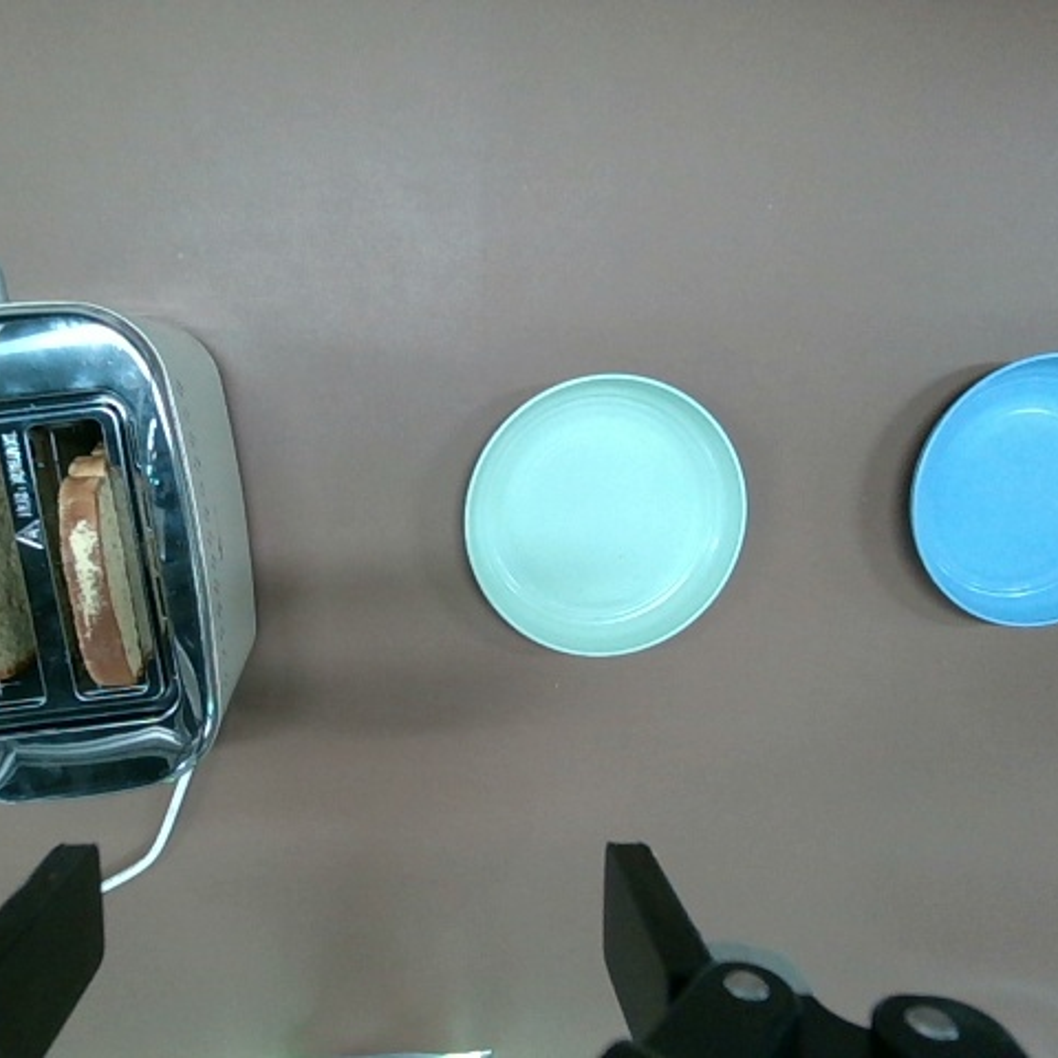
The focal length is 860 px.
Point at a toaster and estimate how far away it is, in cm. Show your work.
Location: (38, 384)
Endpoints: (19, 303), (107, 793)
Span in the image = √((107 − 19)² + (793 − 303)²) = 498 px
Physical span ≈ 24.6 cm
Depth = focal length × physical span / span in the image = 860 × 24.6 / 498 = 42.5 cm
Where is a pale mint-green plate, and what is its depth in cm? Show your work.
Location: (607, 497)
Endpoints: (466, 515), (746, 515)
Span in the image = 746 − 466 = 280 px
Physical span ≈ 19.8 cm
Depth = focal length × physical span / span in the image = 860 × 19.8 / 280 = 60.8 cm
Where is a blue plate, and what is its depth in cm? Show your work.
Location: (1012, 468)
Endpoints: (1009, 366), (1009, 624)
Span in the image = 624 − 366 = 258 px
Physical span ≈ 18.8 cm
Depth = focal length × physical span / span in the image = 860 × 18.8 / 258 = 62.7 cm
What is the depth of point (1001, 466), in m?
0.615
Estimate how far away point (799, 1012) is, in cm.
9.9
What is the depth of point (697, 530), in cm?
61.1
